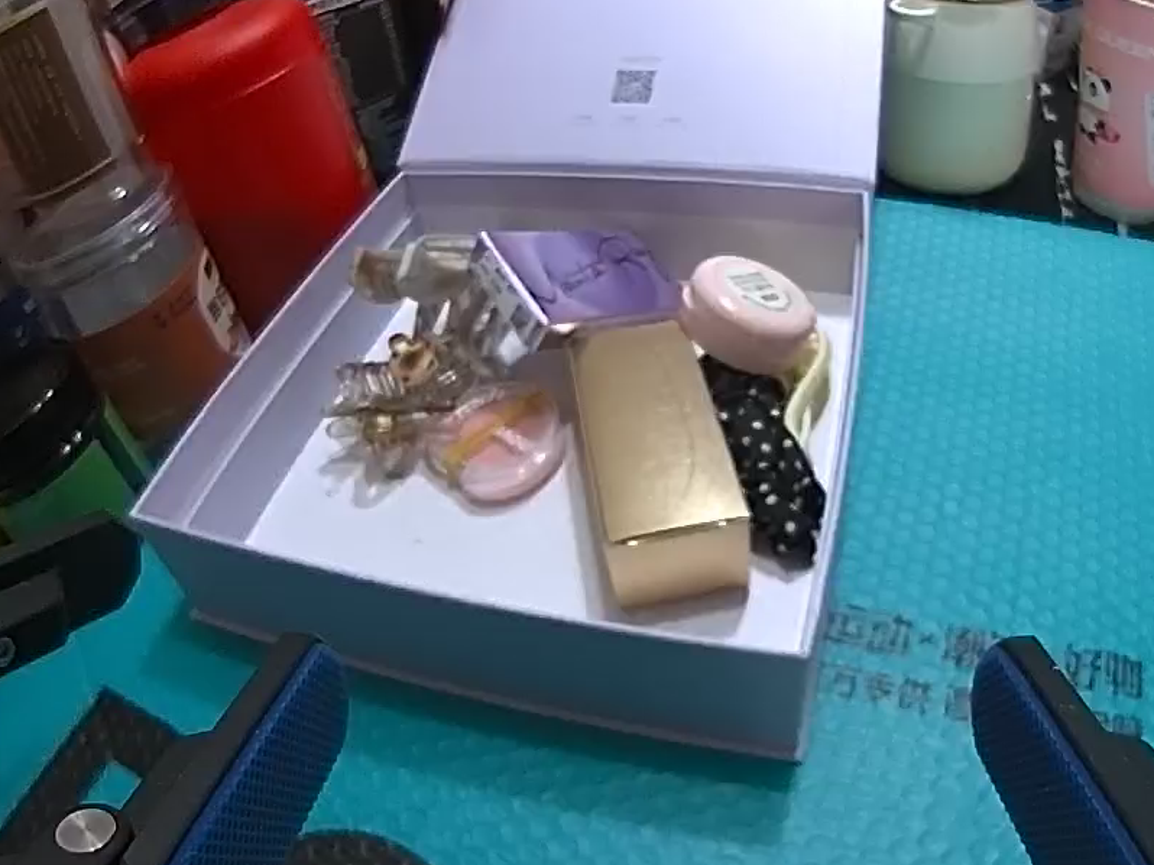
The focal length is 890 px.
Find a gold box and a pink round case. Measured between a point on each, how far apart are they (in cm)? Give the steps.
Gold box: at (658, 469), depth ≈ 27.7 cm
Pink round case: at (752, 304), depth ≈ 31.6 cm
Difference in the image plane ≈ 6.5 cm
Depth difference = 31.6 - 27.7 = 3.9 cm
Straight-line distance = sqrt(difference in the image plane^2 + depth difference^2) = sqrt(6.5^2 + 3.9^2) = 7.6 cm
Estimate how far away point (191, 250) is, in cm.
33.7
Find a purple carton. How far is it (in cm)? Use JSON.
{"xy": [584, 272], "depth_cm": 34.7}
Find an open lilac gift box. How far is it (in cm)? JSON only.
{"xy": [532, 664], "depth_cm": 24.1}
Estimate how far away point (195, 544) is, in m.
0.253
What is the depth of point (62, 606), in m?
0.117
